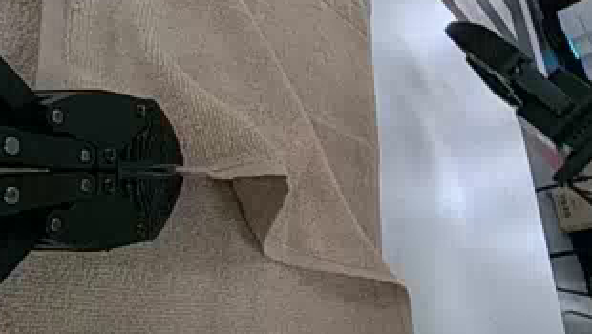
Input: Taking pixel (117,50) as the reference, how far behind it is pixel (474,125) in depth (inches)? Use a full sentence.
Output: Measured from the camera, pixel (474,125) sits behind pixel (117,50) by 15.9 inches.
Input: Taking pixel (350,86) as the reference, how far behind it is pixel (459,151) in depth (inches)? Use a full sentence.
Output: Measured from the camera, pixel (459,151) sits behind pixel (350,86) by 6.3 inches.
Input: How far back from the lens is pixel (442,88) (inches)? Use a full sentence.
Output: The distance from the camera to pixel (442,88) comes out to 23.3 inches.
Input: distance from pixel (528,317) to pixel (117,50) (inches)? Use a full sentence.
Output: The direct distance between pixel (528,317) and pixel (117,50) works out to 24.3 inches.
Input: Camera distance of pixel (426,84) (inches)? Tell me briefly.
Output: Measured from the camera, pixel (426,84) is 21.9 inches away.
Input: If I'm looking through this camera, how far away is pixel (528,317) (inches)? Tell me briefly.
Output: The picture puts pixel (528,317) at a depth of 22.5 inches.
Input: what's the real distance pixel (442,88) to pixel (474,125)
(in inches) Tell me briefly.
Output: Pixel (442,88) and pixel (474,125) sit about 4.0 inches from each other.
